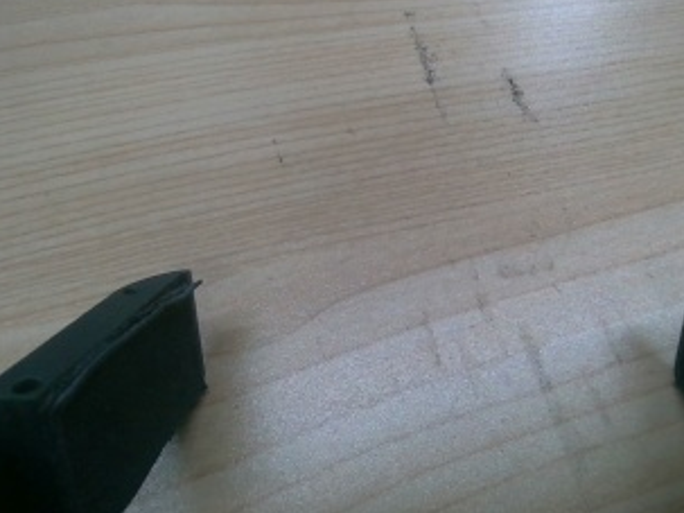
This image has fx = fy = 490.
Who is nearer to the camera, the spot at pixel (34, 166) or the spot at pixel (82, 349)? the spot at pixel (82, 349)
Would you say the spot at pixel (470, 102) sits under 30 cm away from the camera? yes
camera to the spot at pixel (436, 193) distance pls 11.6 cm
So how far away from us is the spot at pixel (454, 437) in this picture? 9.2 cm
